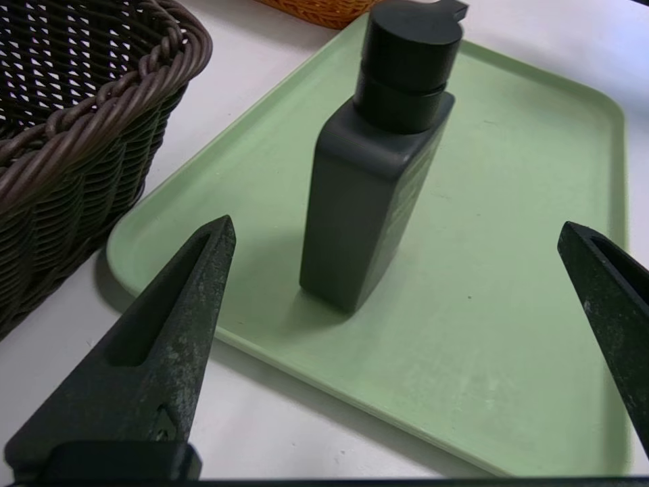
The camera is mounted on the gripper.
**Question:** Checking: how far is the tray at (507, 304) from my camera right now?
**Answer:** Around 237 millimetres.

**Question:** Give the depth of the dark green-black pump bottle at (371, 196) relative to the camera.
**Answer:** Around 157 millimetres.

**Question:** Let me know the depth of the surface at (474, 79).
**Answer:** Around 398 millimetres.

